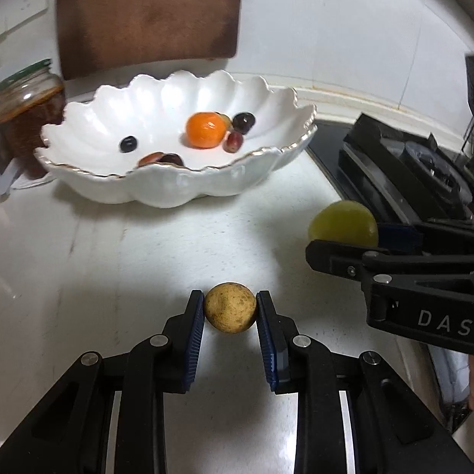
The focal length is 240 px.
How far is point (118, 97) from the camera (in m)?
0.257
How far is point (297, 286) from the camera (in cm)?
15.6
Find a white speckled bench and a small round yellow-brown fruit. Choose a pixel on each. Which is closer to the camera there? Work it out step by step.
White speckled bench: at (118, 268), depth ≈ 15.7 cm
Small round yellow-brown fruit: at (229, 307), depth ≈ 10.6 cm
Depths: 10.6 < 15.7
Answer: small round yellow-brown fruit
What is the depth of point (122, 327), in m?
0.131
